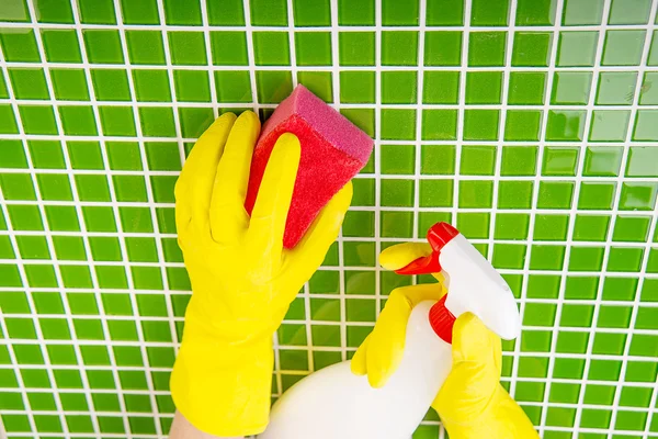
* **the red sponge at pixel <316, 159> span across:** 8.5 centimetres
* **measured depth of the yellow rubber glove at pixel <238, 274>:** 81.2 centimetres
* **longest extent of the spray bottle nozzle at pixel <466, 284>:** 10.7 centimetres
